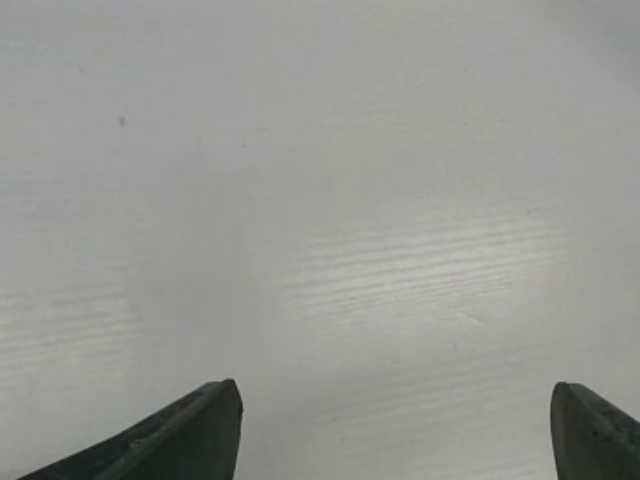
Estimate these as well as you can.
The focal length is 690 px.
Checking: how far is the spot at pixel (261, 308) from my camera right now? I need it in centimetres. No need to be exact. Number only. 27
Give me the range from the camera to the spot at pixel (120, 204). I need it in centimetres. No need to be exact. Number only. 27
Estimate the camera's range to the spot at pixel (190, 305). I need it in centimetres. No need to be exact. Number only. 26
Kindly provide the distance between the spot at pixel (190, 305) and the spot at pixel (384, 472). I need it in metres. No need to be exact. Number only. 0.10
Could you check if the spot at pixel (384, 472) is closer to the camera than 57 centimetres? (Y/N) Y
